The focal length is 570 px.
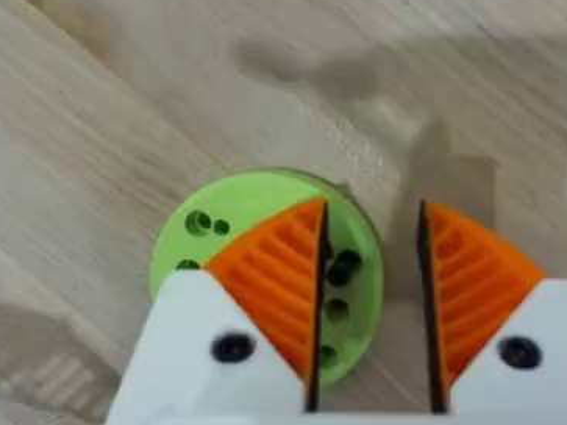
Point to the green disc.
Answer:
(211, 241)

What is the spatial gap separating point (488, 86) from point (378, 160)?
0.049 meters

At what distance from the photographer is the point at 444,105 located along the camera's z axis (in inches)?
8.20

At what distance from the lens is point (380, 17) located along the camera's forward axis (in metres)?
0.209

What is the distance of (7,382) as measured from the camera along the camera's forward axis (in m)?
0.274

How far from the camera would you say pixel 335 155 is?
221 mm

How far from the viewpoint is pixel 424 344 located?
0.225 metres

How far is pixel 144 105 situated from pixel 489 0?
0.455 ft

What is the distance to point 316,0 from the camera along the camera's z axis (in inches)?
8.41

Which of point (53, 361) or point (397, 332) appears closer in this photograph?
point (397, 332)

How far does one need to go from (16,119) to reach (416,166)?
6.42 inches

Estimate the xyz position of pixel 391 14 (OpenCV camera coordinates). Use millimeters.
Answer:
(40, -74, 208)

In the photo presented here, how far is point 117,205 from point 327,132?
0.301 feet

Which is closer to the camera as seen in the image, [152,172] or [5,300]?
[152,172]

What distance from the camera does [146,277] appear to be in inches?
9.76

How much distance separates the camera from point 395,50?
8.25 inches

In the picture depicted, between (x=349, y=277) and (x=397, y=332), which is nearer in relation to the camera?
(x=349, y=277)

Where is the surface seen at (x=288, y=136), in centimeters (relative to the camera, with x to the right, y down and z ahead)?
(0.2, -3.0, 22.4)
